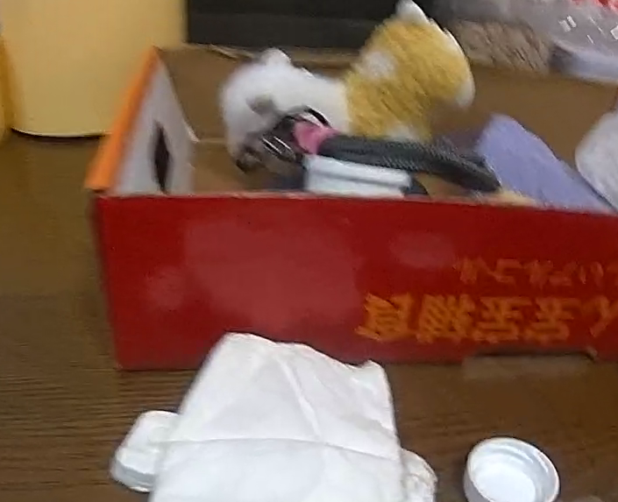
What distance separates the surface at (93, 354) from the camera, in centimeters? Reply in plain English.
Along the camera's viewing axis, the surface at (93, 354) is 23.7 centimeters out.
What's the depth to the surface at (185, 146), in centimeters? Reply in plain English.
Along the camera's viewing axis, the surface at (185, 146) is 38.1 centimeters out.
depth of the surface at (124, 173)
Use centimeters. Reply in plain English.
The z-distance from the camera to the surface at (124, 173) is 22.7 centimeters.
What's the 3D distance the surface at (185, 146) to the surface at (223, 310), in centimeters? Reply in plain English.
The segment joining the surface at (185, 146) and the surface at (223, 310) has a length of 18.8 centimeters.
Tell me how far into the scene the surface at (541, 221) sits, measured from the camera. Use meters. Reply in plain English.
Measured from the camera, the surface at (541, 221) is 0.211 meters away.
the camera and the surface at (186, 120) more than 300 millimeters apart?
yep
